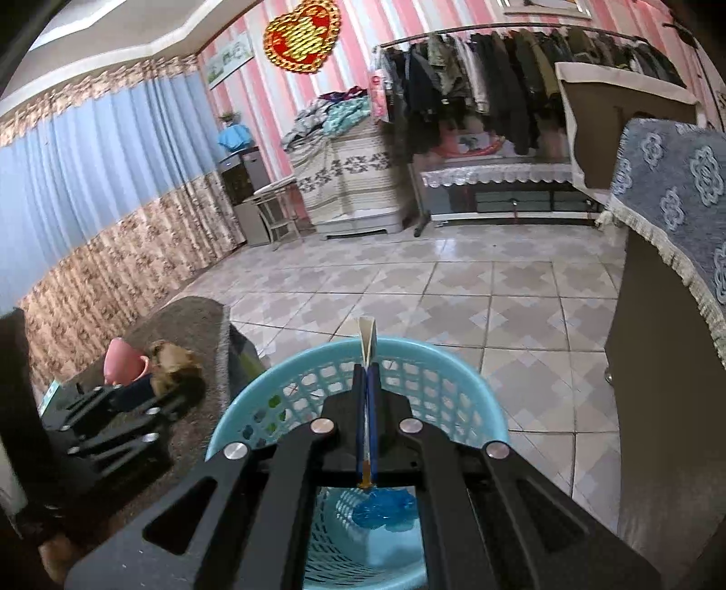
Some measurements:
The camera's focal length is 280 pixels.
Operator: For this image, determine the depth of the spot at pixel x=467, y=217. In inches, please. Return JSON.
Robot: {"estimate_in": 67.8}
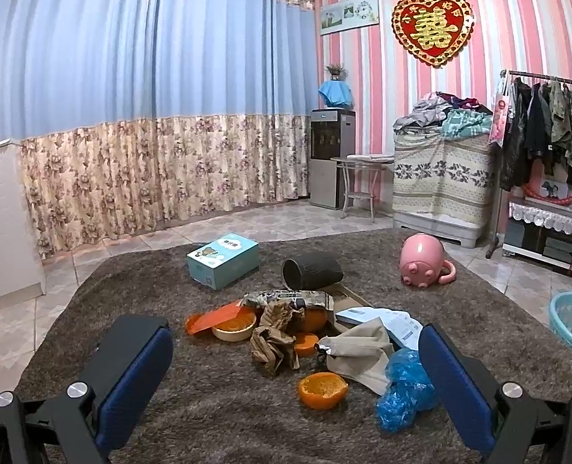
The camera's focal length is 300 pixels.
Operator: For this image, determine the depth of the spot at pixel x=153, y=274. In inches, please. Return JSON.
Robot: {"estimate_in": 20.1}
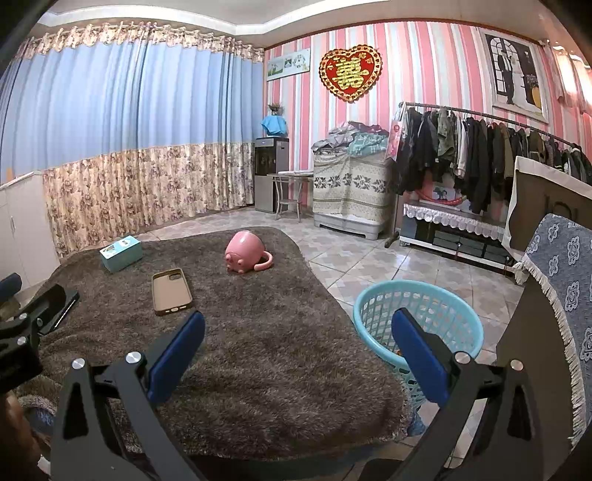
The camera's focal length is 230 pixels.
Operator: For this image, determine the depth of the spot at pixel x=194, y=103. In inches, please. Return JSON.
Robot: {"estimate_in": 86.5}
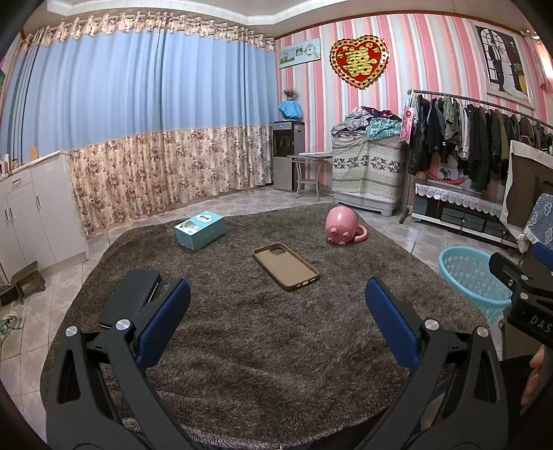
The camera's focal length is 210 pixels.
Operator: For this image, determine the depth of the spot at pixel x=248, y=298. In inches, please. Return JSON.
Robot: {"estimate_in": 12.8}
